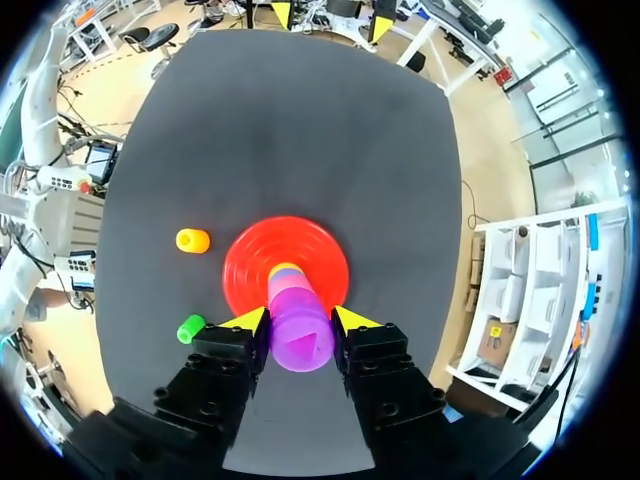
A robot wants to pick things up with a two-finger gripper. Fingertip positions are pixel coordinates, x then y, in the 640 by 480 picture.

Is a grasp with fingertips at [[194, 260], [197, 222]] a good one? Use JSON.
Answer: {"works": true}

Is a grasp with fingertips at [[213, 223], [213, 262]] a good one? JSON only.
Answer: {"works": false, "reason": "slips"}

